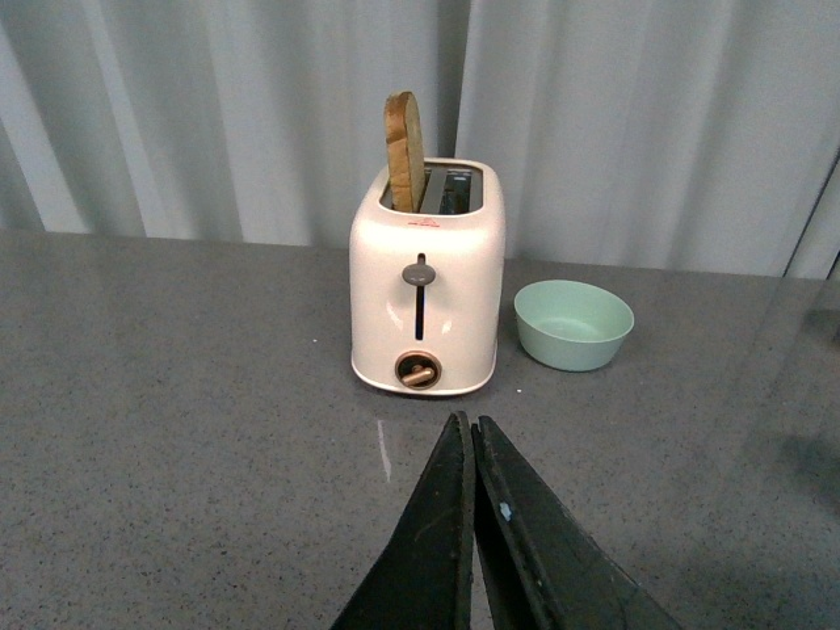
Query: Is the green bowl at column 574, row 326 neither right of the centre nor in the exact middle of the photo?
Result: No
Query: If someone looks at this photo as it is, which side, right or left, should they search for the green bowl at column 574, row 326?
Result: Right
